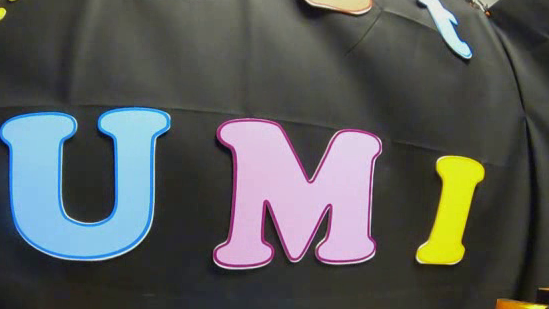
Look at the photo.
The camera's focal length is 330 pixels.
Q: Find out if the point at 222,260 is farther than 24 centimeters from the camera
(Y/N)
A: Y
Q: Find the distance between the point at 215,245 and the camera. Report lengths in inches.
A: Approximately 21.8 inches.
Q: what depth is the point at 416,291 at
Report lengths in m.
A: Close to 0.681 meters.
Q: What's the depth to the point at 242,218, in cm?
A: Maybe 56.9 centimeters.
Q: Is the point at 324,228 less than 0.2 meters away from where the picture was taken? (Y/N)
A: N
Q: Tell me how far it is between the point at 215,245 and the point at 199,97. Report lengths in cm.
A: Looks like 31.2 centimeters.
